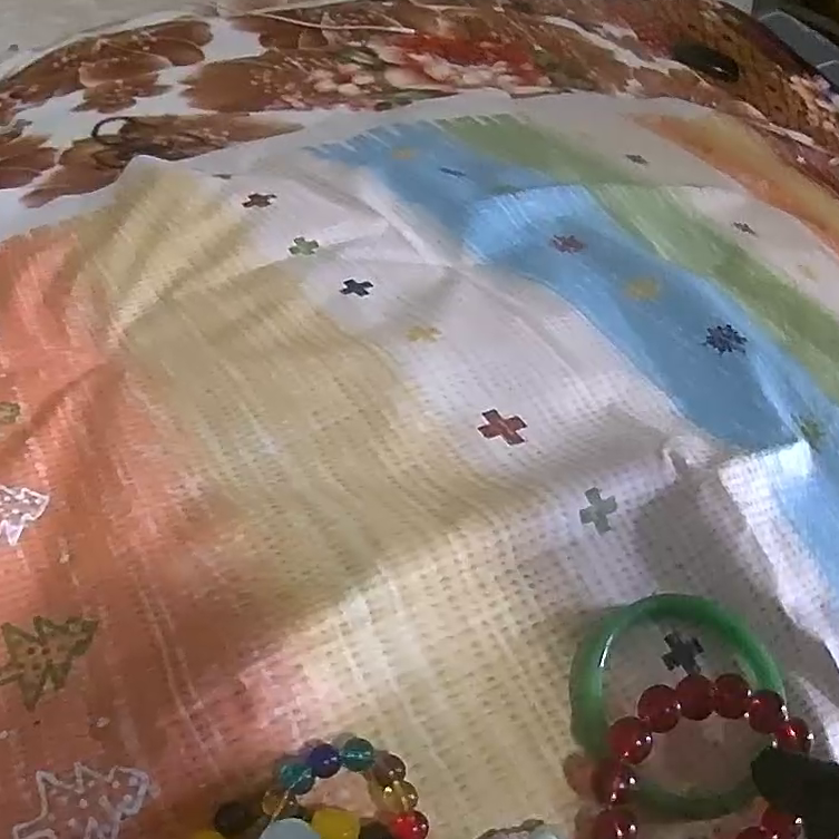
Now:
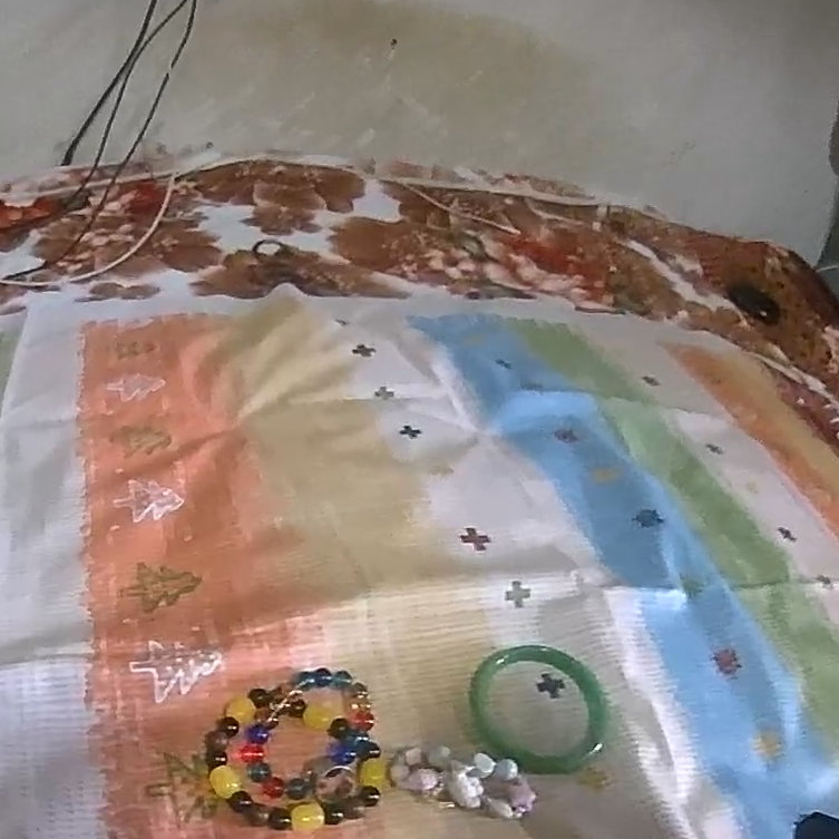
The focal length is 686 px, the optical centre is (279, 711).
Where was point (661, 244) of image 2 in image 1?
[580, 16]
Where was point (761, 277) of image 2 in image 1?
[704, 33]
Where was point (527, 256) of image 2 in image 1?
[432, 54]
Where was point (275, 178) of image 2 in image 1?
[101, 54]
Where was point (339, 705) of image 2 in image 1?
[365, 795]
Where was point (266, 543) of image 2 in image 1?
[183, 529]
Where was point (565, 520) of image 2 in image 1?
[620, 366]
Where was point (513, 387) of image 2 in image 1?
[476, 196]
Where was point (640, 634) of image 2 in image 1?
[779, 528]
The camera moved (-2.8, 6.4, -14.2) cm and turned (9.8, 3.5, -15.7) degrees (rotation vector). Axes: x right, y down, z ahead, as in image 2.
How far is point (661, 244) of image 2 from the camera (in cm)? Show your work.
Same point in image 1: (580, 16)
Lens distortion: too large to triangulate
Depth ≈ 74.6 cm
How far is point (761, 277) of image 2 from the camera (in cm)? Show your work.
Same point in image 1: (704, 33)
Lens distortion: too large to triangulate
Depth ≈ 72.1 cm
